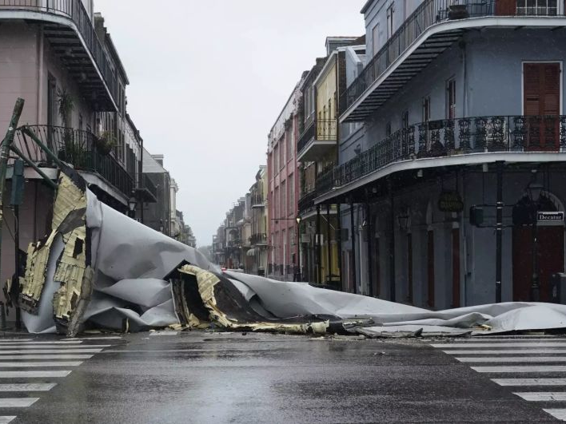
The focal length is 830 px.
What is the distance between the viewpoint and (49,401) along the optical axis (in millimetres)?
8116

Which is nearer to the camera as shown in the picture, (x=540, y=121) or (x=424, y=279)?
(x=540, y=121)

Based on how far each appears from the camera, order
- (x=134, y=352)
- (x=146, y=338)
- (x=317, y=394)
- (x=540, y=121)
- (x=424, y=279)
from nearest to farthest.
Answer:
(x=317, y=394) < (x=134, y=352) < (x=146, y=338) < (x=540, y=121) < (x=424, y=279)

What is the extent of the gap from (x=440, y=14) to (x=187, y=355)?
12404 millimetres

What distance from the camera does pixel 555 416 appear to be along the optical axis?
7.17 meters

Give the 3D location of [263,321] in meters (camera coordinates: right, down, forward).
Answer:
(-0.37, 2.06, 15.67)

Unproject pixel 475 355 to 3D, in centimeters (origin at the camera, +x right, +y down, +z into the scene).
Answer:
(261, 195, 1128)

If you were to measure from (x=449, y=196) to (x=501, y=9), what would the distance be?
15.1 ft

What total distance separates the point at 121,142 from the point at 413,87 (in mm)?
17871

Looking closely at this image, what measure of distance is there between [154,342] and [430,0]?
12.3 metres

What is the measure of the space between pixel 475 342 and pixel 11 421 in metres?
7.97

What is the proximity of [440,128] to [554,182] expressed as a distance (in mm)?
3271

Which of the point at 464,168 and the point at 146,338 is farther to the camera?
the point at 464,168

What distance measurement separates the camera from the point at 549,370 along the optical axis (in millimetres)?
9788

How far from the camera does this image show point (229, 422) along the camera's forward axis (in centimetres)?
696

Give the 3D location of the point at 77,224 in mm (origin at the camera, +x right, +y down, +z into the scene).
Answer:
(-3901, 243, 15785)

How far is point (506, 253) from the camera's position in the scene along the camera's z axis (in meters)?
20.5

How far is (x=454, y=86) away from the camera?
71.4 feet

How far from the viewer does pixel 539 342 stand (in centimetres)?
1305

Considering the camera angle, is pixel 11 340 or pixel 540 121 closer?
pixel 11 340

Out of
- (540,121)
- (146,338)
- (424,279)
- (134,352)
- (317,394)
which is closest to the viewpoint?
(317,394)

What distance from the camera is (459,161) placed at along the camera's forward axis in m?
18.6

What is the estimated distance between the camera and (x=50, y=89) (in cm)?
2156
